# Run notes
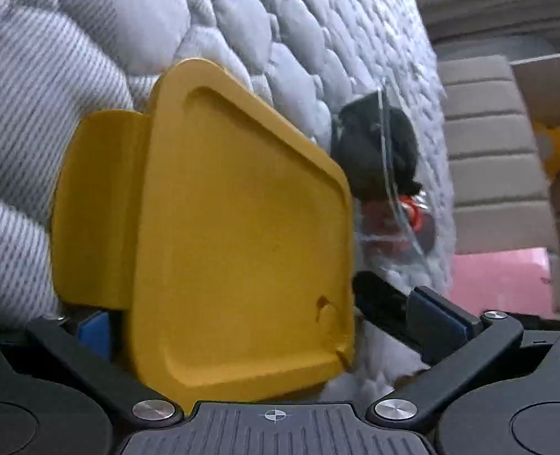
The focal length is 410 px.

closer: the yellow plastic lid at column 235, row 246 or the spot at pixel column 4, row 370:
the spot at pixel column 4, row 370
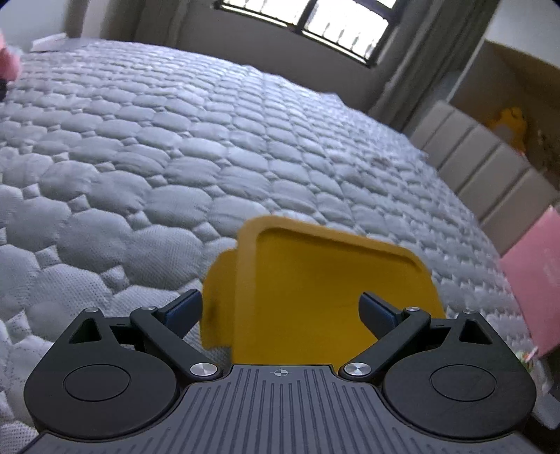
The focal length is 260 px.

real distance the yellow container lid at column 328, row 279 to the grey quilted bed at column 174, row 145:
29.3 cm
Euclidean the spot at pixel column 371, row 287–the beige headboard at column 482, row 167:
104.0 cm
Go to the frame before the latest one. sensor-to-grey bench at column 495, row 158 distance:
123.3 cm
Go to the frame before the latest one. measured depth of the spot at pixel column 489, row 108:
133.6 cm
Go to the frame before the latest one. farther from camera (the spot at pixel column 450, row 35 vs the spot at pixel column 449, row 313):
the spot at pixel column 450, row 35
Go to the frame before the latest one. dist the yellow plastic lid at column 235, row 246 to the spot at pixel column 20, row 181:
8.8 cm
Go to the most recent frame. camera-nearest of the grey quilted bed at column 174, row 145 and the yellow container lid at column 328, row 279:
the yellow container lid
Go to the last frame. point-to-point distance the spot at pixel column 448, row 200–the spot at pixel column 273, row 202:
69.7 cm
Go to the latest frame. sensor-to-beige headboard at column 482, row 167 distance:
82.7 cm
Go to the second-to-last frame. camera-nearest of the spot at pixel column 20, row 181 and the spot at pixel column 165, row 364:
the spot at pixel column 20, row 181
